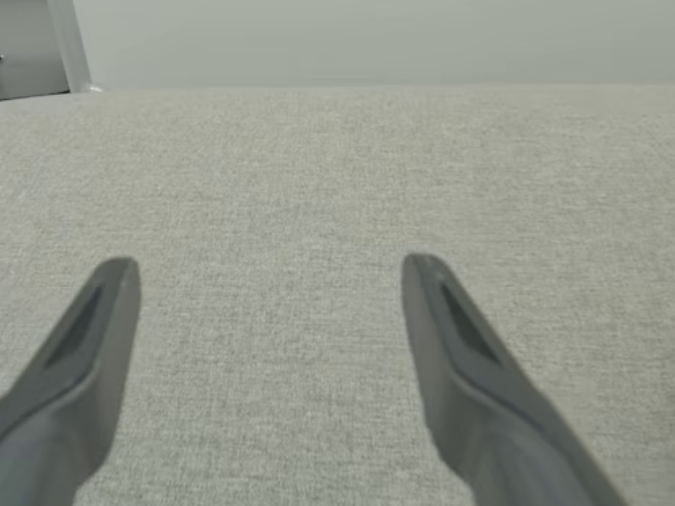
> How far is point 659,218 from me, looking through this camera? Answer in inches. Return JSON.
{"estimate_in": 11.4}
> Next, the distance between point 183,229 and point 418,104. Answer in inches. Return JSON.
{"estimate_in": 6.4}
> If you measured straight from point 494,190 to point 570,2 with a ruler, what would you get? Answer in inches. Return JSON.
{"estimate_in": 12.2}
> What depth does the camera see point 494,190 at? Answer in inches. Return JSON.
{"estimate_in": 12.1}
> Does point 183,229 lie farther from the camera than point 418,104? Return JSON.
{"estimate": false}
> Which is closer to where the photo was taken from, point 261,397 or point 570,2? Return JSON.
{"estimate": "point 261,397"}
